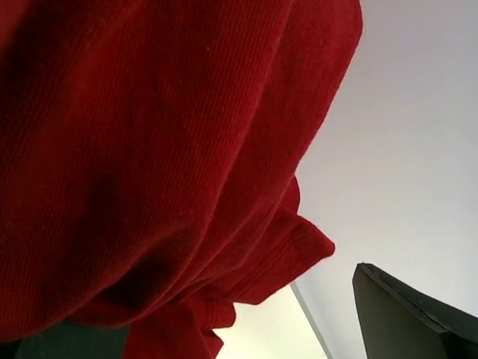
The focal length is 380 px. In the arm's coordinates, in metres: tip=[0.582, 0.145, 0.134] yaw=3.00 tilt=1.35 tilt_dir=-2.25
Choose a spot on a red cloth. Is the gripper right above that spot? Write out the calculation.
Red cloth: pixel (137, 127)
Where the gripper would land: (62, 268)
Gap right in the picture ≈ -0.087 m (as if seen from straight overhead; perspective puts the point's pixel right of the landing spot)
Gap up in the picture ≈ 0.024 m
Picture right, in the arm's axes = (cos(yaw), sin(yaw)) = (cos(3.00), sin(3.00)) = (-0.990, 0.141)
Picture up, in the arm's axes = (-sin(yaw), cos(yaw)) = (-0.141, -0.990)
Move = gap right * picture right + gap up * picture up = -0.087 * (-0.990, 0.141) + 0.024 * (-0.141, -0.990) = (0.083, -0.036) m
Goal = tip + move = (0.582, 0.145) + (0.083, -0.036) = (0.665, 0.109) m
Length of the move = sqrt(0.083^2 + (-0.036)^2) = 0.090 m
Lined up (within 0.02 m)? 0.090 >= 0.02, so no
